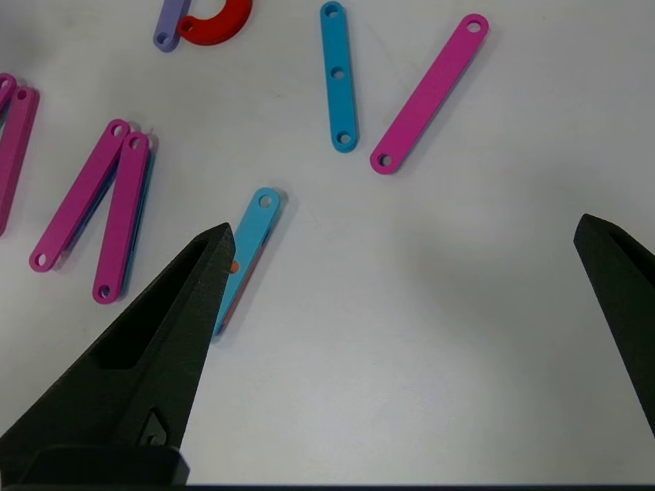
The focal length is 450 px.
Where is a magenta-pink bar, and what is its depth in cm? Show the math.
Pixel: (136, 147)
Endpoints: (105, 303), (140, 132)
Apparent span = √((140 − 105)² + (303 − 132)²) = 175 px
Actual span ≈ 12.8 cm
Distance = focal length × actual span / apparent span = 450 × 12.8 / 175 = 32.9 cm
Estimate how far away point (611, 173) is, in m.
0.286
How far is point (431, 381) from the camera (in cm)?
28.1
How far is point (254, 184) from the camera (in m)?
0.323
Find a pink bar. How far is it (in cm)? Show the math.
Pixel: (65, 222)
Endpoints: (37, 271), (125, 121)
Apparent span = √((125 − 37)² + (271 − 121)²) = 174 px
Actual span ≈ 12.9 cm
Distance = focal length × actual span / apparent span = 450 × 12.9 / 174 = 33.4 cm
